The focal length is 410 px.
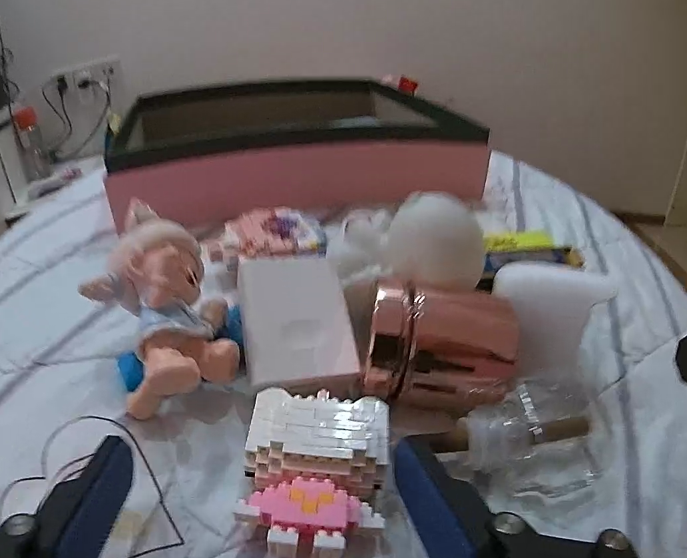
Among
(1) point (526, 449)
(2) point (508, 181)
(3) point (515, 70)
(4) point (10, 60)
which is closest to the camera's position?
(1) point (526, 449)

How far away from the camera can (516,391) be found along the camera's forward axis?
130 mm

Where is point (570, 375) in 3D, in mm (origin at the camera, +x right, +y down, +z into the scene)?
(106, 39, 164)

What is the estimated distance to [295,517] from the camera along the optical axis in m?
0.091

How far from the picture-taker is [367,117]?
1.569 ft

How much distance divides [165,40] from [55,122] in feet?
1.538

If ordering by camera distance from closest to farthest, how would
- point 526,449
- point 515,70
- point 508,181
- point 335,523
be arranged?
point 335,523 < point 526,449 < point 508,181 < point 515,70

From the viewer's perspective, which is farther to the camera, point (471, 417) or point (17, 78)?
point (17, 78)

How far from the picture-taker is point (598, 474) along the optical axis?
4.81 inches

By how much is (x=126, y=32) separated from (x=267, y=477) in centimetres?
143.4

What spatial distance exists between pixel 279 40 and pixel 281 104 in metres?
1.013

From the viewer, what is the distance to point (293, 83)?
0.440 metres

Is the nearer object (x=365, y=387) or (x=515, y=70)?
(x=365, y=387)

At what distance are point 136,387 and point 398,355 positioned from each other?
97mm

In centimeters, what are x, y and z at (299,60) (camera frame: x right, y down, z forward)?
(-11.8, -76.8, 129.6)

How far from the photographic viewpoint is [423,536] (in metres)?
0.085

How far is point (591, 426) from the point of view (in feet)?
0.467

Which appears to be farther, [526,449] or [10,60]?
[10,60]

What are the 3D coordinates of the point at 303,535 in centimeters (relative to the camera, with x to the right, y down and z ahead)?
(-0.8, 6.6, 9.2)

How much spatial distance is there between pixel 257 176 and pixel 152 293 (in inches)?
5.73

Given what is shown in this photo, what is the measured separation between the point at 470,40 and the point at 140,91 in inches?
50.24

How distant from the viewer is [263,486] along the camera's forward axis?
0.103m

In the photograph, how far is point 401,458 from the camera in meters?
0.105
